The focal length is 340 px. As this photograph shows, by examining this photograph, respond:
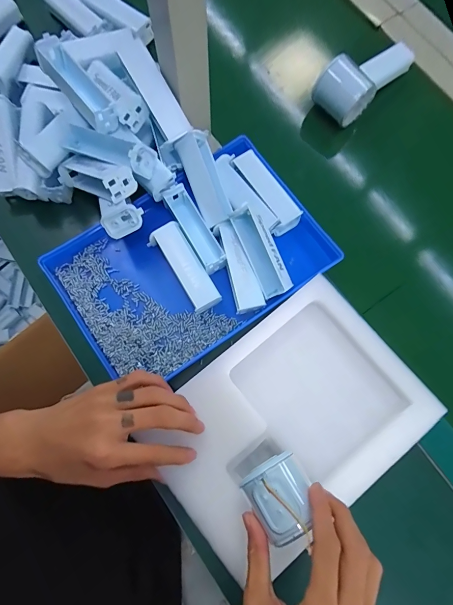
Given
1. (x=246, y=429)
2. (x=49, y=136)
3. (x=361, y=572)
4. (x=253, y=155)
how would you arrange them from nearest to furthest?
(x=361, y=572) < (x=246, y=429) < (x=49, y=136) < (x=253, y=155)

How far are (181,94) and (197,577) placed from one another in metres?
0.589

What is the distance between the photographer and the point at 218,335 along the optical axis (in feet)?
1.235

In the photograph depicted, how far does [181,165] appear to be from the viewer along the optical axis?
397 mm

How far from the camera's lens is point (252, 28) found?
0.895m

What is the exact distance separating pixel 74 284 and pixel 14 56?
0.949 feet

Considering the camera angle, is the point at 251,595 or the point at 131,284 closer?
the point at 251,595

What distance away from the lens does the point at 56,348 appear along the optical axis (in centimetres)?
68.3

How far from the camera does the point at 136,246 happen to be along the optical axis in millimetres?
406

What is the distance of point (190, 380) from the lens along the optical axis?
33.6 centimetres

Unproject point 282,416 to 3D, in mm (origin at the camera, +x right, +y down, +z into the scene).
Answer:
(59, 120, 351)

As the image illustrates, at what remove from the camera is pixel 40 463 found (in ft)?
0.932

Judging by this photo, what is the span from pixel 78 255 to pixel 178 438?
0.773 feet

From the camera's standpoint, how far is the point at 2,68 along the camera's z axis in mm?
419

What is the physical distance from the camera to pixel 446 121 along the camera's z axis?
694 mm

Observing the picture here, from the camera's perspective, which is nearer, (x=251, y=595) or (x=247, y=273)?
(x=251, y=595)

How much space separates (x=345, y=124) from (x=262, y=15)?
0.628 metres

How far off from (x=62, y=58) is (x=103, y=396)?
356 mm

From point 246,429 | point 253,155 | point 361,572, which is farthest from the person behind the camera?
point 253,155

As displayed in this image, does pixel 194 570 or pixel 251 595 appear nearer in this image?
pixel 251 595

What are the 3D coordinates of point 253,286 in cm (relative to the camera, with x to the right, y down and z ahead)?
(2.9, -1.7, 37.1)

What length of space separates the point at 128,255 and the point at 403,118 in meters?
0.656

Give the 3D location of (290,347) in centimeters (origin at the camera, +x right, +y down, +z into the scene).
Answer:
(6.9, 4.9, 36.1)
